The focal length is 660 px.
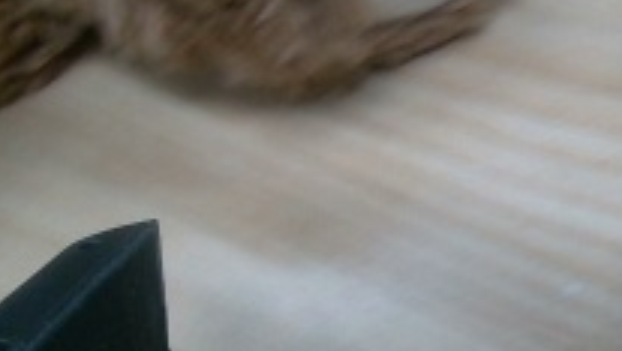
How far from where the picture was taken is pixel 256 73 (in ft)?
0.50

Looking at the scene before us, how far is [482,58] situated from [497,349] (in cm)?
7.5

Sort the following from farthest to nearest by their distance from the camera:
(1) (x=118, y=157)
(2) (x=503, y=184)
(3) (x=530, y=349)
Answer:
(1) (x=118, y=157), (2) (x=503, y=184), (3) (x=530, y=349)

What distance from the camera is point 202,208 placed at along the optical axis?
0.14 m

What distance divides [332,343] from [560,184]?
57 millimetres

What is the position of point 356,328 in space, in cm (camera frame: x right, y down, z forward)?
(0.9, 2.9, 12.0)

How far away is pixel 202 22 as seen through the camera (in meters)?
0.15

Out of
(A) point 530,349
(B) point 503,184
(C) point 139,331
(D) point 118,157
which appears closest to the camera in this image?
(C) point 139,331

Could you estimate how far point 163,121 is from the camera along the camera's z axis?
0.16 m

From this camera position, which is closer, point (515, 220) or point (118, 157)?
point (515, 220)

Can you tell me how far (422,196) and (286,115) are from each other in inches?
1.57

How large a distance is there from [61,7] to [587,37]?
12.9 cm

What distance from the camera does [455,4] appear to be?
0.16 metres

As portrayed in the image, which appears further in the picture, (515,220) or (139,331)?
(515,220)

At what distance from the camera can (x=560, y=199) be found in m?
0.13

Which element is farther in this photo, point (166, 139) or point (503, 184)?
point (166, 139)

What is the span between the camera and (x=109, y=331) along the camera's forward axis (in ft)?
0.26

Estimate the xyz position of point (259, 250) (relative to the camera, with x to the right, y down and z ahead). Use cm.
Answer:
(-1.0, 1.6, 13.5)

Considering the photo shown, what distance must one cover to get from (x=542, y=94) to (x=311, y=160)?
0.06 meters

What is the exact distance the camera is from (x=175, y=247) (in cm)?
13.9

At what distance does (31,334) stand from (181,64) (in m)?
0.10

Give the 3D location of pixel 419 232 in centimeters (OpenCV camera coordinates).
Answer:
(2.2, 1.2, 13.1)

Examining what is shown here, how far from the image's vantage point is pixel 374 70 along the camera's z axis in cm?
16.1
